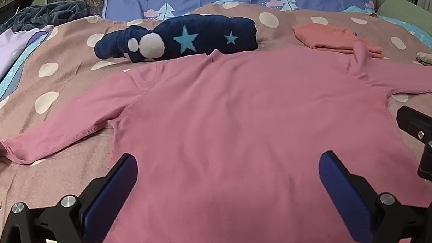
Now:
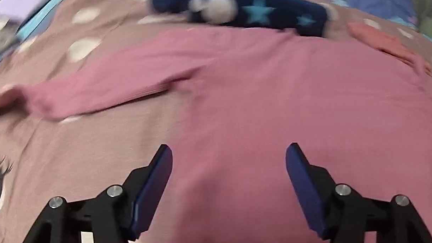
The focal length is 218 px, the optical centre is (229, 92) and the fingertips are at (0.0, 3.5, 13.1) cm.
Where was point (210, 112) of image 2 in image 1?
[129, 142]
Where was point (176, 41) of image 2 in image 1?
[115, 83]
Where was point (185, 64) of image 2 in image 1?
[114, 105]
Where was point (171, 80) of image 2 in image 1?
[104, 120]
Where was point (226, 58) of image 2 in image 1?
[150, 92]
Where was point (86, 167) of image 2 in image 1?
[48, 195]
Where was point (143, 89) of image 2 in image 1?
[84, 131]
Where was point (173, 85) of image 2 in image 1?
[107, 124]
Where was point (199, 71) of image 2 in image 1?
[125, 109]
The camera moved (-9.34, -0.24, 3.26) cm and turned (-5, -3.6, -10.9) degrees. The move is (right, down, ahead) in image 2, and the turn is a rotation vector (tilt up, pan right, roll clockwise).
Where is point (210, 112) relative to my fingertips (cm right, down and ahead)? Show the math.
Same point in image 1: (129, 142)
Lens distortion: too large to triangulate
Estimated depth ≈ 22.1 cm
Right of the camera = (x - centre x) · depth / focal length = (210 - 229) · 22.1 / 218 = -1.9 cm
Down from the camera = (y - centre y) · depth / focal length = (112 - 92) · 22.1 / 218 = 2.0 cm
From the fingertips = (right, down, depth) - fingertips = (-1.9, 2.0, 22.1) - (0.0, 3.5, 13.1) = (-1.9, -1.5, 9.0) cm
Between the fingers? no
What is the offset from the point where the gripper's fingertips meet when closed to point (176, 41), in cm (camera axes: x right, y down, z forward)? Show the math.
Same point in image 1: (115, 83)
Lens distortion: too large to triangulate
Estimated depth ≈ 33.1 cm
Right of the camera ≈ -8.4 cm
Down from the camera ≈ -8.1 cm
From the fingertips = (right, down, depth) - fingertips = (-8.4, -8.1, 33.1) - (0.0, 3.5, 13.1) = (-8.4, -11.6, 20.0) cm
Between the fingers? no
